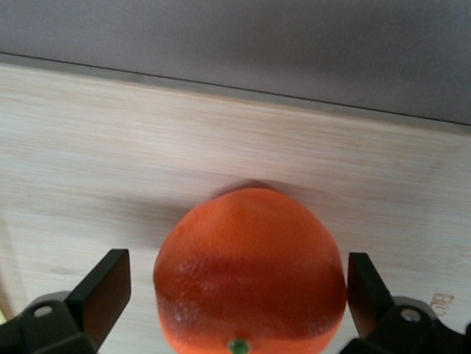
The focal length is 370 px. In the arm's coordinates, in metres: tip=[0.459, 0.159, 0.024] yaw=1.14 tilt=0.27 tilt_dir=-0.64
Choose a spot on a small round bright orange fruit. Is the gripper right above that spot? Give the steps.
Small round bright orange fruit: pixel (250, 278)
Where the gripper would land: (246, 232)
Error right in the image ≈ 0.008 m
Error up in the image ≈ 0.027 m, ignoring height (the point only appears below the landing spot because of the viewpoint)
Image right, in the arm's axes = (cos(yaw), sin(yaw)) = (cos(1.14), sin(1.14)) = (0.418, 0.909)
Image up, in the arm's axes = (-sin(yaw), cos(yaw)) = (-0.909, 0.418)
Move = error right × image right + error up × image up = 0.008 × (0.418, 0.909) + 0.027 × (-0.909, 0.418) = (-0.021, 0.019) m
Target = tip + move = (0.459, 0.159) + (-0.021, 0.019) = (0.438, 0.178) m
Length of the move = √((-0.021)² + 0.019²) = 0.028 m
Lined up (within 0.02 m)? 0.028 ≥ 0.02, so no
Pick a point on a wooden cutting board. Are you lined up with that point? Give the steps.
Wooden cutting board: pixel (93, 159)
Where the gripper would land: (246, 232)
Error right in the image ≈ -0.066 m
Error up in the image ≈ 0.048 m
Image right, in the arm's axes = (cos(yaw), sin(yaw)) = (cos(1.14), sin(1.14)) = (0.418, 0.909)
Image up, in the arm's axes = (-sin(yaw), cos(yaw)) = (-0.909, 0.418)
Move = error right × image right + error up × image up = -0.066 × (0.418, 0.909) + 0.048 × (-0.909, 0.418) = (-0.071, -0.040) m
Target = tip + move = (0.459, 0.159) + (-0.071, -0.040) = (0.388, 0.119) m
Length of the move = √((-0.071)² + (-0.040)²) = 0.081 m
Lined up (within 0.02 m)? 0.081 ≥ 0.02, so no
